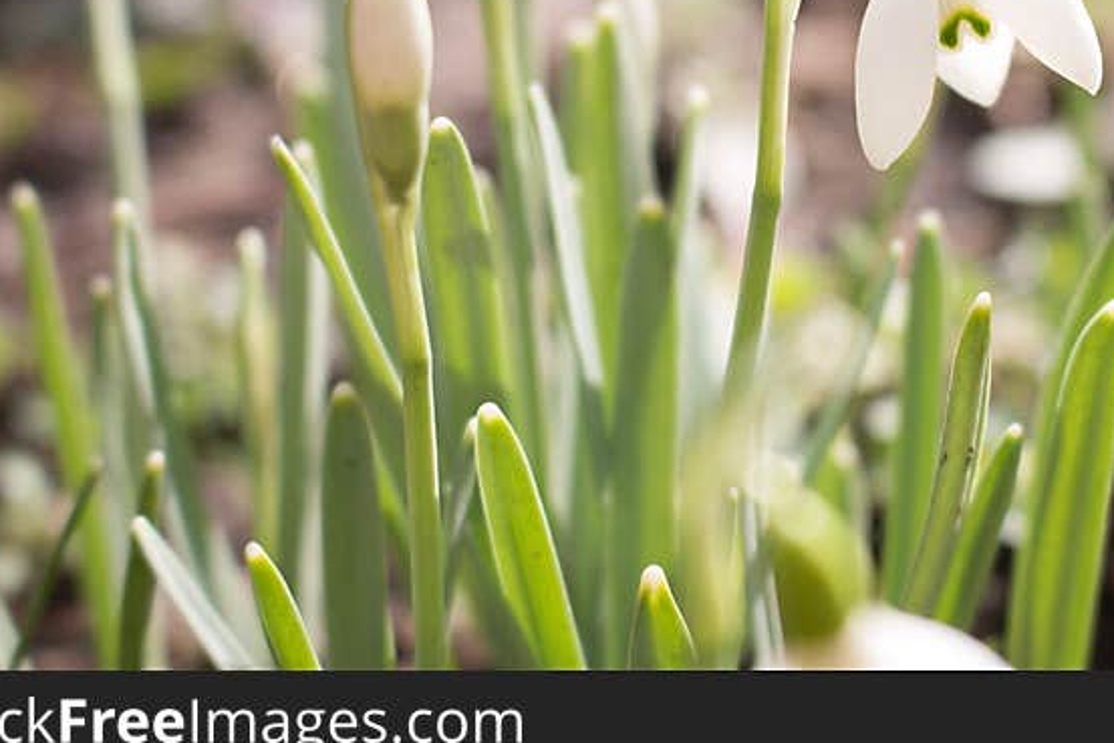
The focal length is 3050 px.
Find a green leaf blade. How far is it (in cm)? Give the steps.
Pixel: (1072, 506)
Edges: (1044, 667), (1112, 301)
Span in pixels = sqrt((1112 - 1044)^2 + (667 - 301)^2) = 372 px
Real span: about 3.5 cm
Distance = focal length * real span / span in pixels = 3050 * 3.5 / 372 = 28.7 cm
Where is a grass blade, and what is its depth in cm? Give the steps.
Pixel: (583, 363)
Edges: (538, 85), (599, 633)
Span in pixels = sqrt((599 - 538)^2 + (633 - 85)^2) = 551 px
Real span: about 5.3 cm
Distance = focal length * real span / span in pixels = 3050 * 5.3 / 551 = 29.3 cm
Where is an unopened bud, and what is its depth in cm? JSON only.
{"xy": [389, 41], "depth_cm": 24.7}
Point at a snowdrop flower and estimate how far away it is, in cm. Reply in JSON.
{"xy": [953, 7], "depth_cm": 25.2}
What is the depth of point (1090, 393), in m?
0.272
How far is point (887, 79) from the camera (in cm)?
25.0
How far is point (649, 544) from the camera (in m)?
0.293
